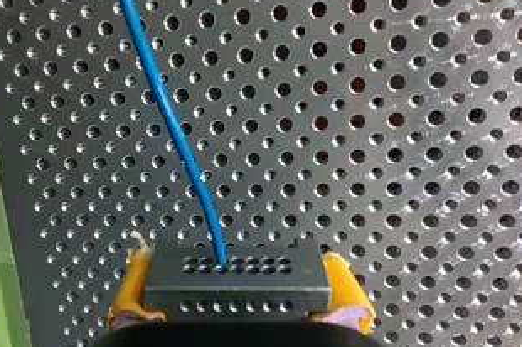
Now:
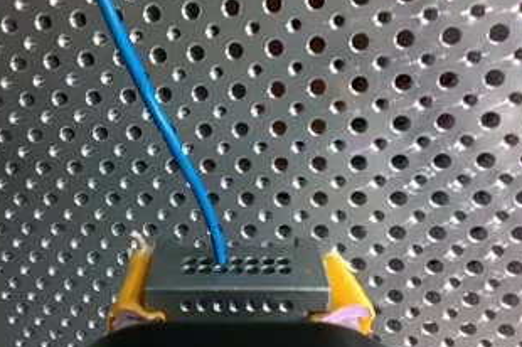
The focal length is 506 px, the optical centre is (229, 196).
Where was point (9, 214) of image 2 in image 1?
[70, 234]
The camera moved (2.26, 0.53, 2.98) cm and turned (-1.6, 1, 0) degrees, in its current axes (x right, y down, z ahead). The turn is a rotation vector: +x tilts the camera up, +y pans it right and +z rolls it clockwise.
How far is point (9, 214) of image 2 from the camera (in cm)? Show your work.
In image 1: (70, 234)
Lens distortion: small
Corrected for the turn = (70, 234) rotated by (1.6, -1, 0) degrees = (61, 220)
Shift in x = 61 - 9 = 52 px
Pixels from centre = 61 - 229 = -168 px
Depth = (focal length · move right - pixels from centre · move ahead) / shift = (506 · 2.26 - (-168) · 2.98) / 52 = (1143.56 - (-500.64)) / 52 = 1644.2 / 52 = 31.6 cm
